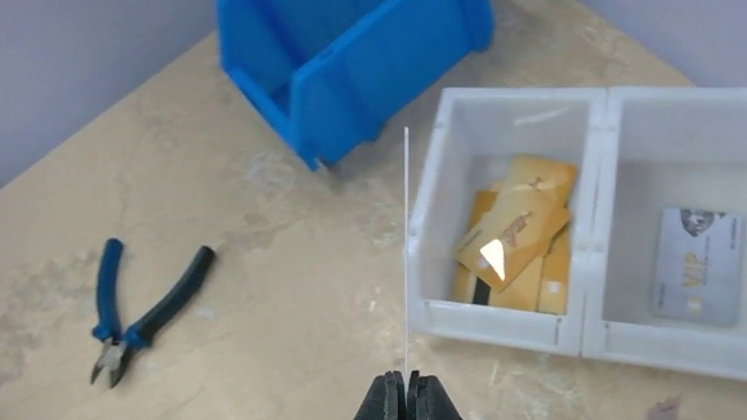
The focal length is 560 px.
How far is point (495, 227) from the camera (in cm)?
44.7
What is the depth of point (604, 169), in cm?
36.5
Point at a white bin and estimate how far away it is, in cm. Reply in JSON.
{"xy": [614, 333], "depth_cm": 35.7}
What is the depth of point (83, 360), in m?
0.521
